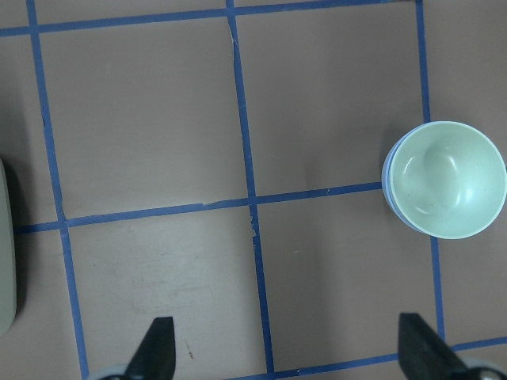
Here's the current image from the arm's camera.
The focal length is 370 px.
Tell me the end-effector-frame translation to the bowl at (x=444, y=174). Report lengths in cm.
23.4 cm right, 4.5 cm up, 32.2 cm forward
